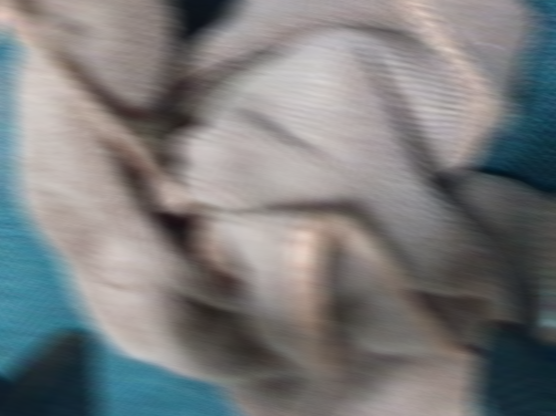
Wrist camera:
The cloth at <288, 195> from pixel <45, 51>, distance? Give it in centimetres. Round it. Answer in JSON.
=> {"answer_cm": 5}
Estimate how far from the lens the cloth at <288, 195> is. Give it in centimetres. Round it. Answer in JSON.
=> {"answer_cm": 13}
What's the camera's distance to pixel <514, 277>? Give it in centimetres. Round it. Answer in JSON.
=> {"answer_cm": 17}
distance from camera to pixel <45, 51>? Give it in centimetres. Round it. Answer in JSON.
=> {"answer_cm": 13}
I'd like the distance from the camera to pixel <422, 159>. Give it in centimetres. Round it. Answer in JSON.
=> {"answer_cm": 15}
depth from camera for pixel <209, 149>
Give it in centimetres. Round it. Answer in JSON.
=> {"answer_cm": 13}
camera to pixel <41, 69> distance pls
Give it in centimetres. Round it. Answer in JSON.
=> {"answer_cm": 13}
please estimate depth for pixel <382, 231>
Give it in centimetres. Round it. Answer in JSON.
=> {"answer_cm": 14}
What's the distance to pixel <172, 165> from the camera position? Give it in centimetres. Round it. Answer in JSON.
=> {"answer_cm": 14}
